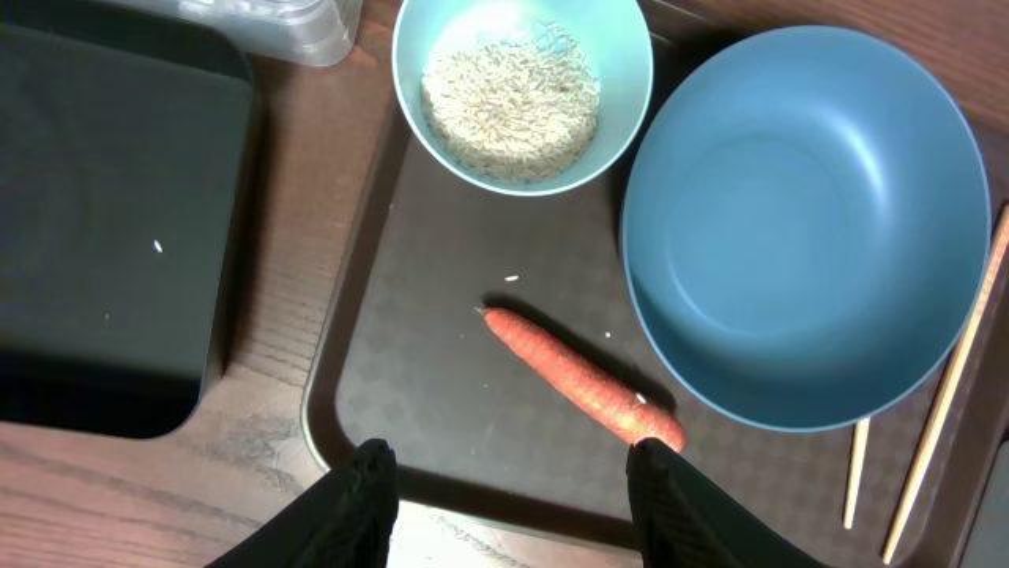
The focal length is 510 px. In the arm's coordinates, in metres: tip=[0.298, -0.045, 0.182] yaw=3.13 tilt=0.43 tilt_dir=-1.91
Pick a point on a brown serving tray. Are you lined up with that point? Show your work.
Brown serving tray: pixel (421, 385)
Where the gripper would land: (456, 329)
Error right in the picture: about -0.019 m
Error up in the picture: about -0.031 m
Picture right, in the arm's axes = (cos(yaw), sin(yaw)) = (cos(3.13), sin(3.13)) = (-1.000, 0.012)
Picture up, in the arm's axes = (-sin(yaw), cos(yaw)) = (-0.012, -1.000)
Move = error right * picture right + error up * picture up = -0.019 * (-1.000, 0.012) + (-0.031) * (-0.012, -1.000) = (0.019, 0.031) m
New position = tip + move = (0.298, -0.045) + (0.019, 0.031) = (0.317, -0.014) m
Distance to move = sqrt(0.019^2 + 0.031^2) = 0.036 m
Lined up (within 0.02 m)? 0.036 >= 0.02, so no
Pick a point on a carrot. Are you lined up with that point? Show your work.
Carrot: pixel (639, 420)
Where the gripper would land: (456, 329)
Error right in the picture: about 0.095 m
Error up in the picture: about -0.045 m
Picture right, in the arm's axes = (cos(yaw), sin(yaw)) = (cos(3.13), sin(3.13)) = (-1.000, 0.012)
Picture up, in the arm's axes = (-sin(yaw), cos(yaw)) = (-0.012, -1.000)
Move = error right * picture right + error up * picture up = 0.095 * (-1.000, 0.012) + (-0.045) * (-0.012, -1.000) = (-0.094, 0.046) m
New position = tip + move = (0.298, -0.045) + (-0.094, 0.046) = (0.204, 0.001) m
Distance to move = sqrt((-0.094)^2 + 0.046^2) = 0.105 m
Lined up (within 0.02 m)? 0.105 >= 0.02, so no
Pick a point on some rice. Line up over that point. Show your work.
Rice: pixel (510, 92)
Where the gripper would land: (456, 329)
Error right in the picture: about 0.026 m
Error up in the picture: about 0.123 m
Picture right, in the arm's axes = (cos(yaw), sin(yaw)) = (cos(3.13), sin(3.13)) = (-1.000, 0.012)
Picture up, in the arm's axes = (-sin(yaw), cos(yaw)) = (-0.012, -1.000)
Move = error right * picture right + error up * picture up = 0.026 * (-1.000, 0.012) + 0.123 * (-0.012, -1.000) = (-0.027, -0.123) m
New position = tip + move = (0.298, -0.045) + (-0.027, -0.123) = (0.271, -0.168) m
Distance to move = sqrt((-0.027)^2 + (-0.123)^2) = 0.126 m
Lined up to begin with (within 0.02 m)? 0.126 >= 0.02, so no
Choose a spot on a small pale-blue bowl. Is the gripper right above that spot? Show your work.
Small pale-blue bowl: pixel (432, 37)
Where the gripper would land: (456, 329)
Error right in the picture: about -0.014 m
Error up in the picture: about 0.148 m
Picture right, in the arm's axes = (cos(yaw), sin(yaw)) = (cos(3.13), sin(3.13)) = (-1.000, 0.012)
Picture up, in the arm's axes = (-sin(yaw), cos(yaw)) = (-0.012, -1.000)
Move = error right * picture right + error up * picture up = -0.014 * (-1.000, 0.012) + 0.148 * (-0.012, -1.000) = (0.012, -0.148) m
New position = tip + move = (0.298, -0.045) + (0.012, -0.148) = (0.310, -0.193) m
Distance to move = sqrt(0.012^2 + (-0.148)^2) = 0.148 m
Lined up (within 0.02 m)? 0.148 >= 0.02, so no
